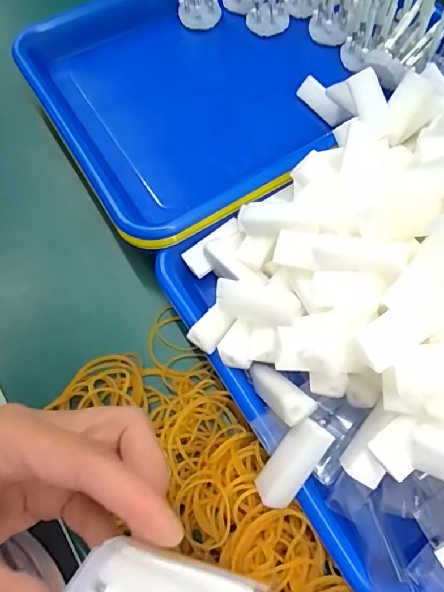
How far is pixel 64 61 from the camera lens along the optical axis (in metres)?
0.401

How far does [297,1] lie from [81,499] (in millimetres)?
435

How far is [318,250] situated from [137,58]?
0.937ft

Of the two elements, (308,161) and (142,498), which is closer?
(142,498)

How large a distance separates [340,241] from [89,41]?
0.323 m

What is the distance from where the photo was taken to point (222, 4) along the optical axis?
0.416 meters

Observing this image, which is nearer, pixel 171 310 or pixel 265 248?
pixel 265 248

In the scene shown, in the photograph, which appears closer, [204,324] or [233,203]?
[204,324]

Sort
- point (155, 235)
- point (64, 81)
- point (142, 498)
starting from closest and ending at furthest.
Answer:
point (142, 498) < point (155, 235) < point (64, 81)

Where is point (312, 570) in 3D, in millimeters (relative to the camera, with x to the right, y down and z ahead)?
(47, 139, 235)

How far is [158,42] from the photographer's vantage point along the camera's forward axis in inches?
16.43

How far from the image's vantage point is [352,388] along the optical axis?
0.235 metres

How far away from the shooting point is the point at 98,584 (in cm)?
15.4

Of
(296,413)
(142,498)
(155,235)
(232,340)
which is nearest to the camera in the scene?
(142,498)

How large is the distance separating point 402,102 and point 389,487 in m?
0.241

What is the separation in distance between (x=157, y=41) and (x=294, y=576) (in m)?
0.432

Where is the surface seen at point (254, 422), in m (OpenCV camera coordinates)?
(0.018, 0.066, 0.244)

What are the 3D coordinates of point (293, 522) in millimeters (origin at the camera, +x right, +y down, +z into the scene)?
(38, 117, 240)

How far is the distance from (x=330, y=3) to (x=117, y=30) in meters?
0.193

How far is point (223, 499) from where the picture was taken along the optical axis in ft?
0.776

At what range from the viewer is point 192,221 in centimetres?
29.7

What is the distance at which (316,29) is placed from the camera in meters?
0.396

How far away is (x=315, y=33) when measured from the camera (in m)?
0.397
